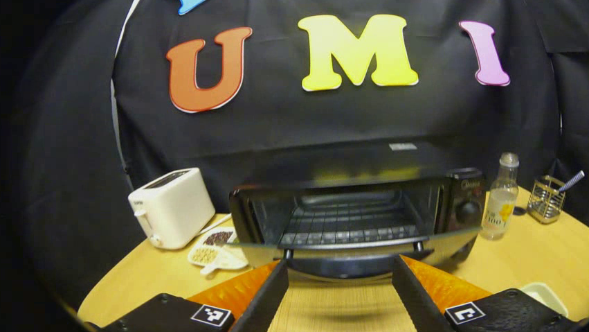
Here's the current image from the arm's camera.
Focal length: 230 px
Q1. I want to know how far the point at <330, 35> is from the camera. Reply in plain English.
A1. That's 51.7 cm.

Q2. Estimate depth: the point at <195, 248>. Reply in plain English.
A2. It's roughly 40.5 cm from the lens.

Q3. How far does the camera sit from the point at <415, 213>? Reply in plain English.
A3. I'd estimate 30.1 cm.

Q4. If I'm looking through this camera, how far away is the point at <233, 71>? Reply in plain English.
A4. Its depth is about 56.6 cm.

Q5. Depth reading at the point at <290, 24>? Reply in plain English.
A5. Roughly 52.7 cm from the viewpoint.

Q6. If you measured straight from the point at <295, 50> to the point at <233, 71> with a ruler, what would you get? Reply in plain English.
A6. Close to 18.4 cm.

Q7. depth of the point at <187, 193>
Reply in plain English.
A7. Estimated at 48.2 cm.

